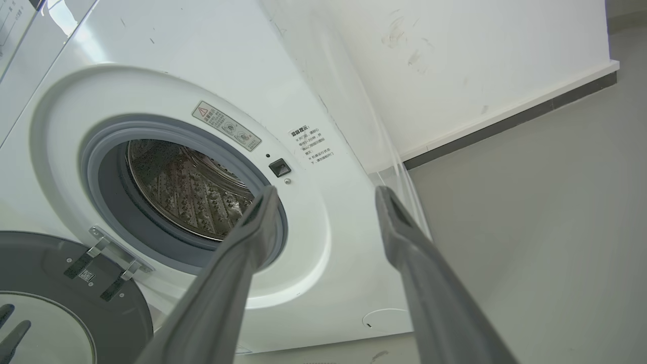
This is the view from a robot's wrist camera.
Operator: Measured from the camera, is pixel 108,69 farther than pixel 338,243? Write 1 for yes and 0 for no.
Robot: 0
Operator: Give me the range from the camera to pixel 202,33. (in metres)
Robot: roughly 0.23 metres
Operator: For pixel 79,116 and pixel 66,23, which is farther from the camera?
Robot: pixel 79,116
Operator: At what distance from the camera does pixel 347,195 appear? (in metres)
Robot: roughly 0.32 metres
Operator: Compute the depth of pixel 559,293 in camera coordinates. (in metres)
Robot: roughly 0.44 metres
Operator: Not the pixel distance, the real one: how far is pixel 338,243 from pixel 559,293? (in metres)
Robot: roughly 0.44 metres
